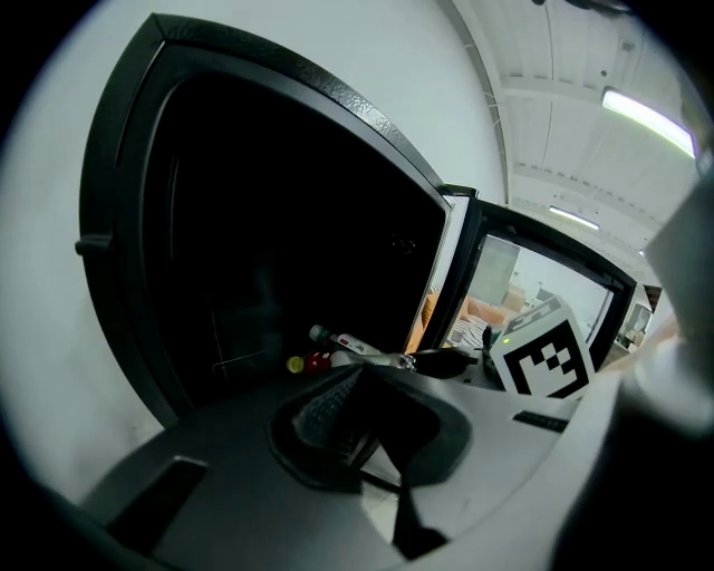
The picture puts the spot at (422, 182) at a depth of 16.6 cm.
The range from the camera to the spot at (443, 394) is 6.4 cm.
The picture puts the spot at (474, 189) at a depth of 21.0 cm.
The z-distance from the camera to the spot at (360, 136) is 9.7 cm.
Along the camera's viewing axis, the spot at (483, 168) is 131.2 cm out.
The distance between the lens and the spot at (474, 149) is 104.6 cm.
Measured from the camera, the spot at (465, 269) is 23.9 cm away.
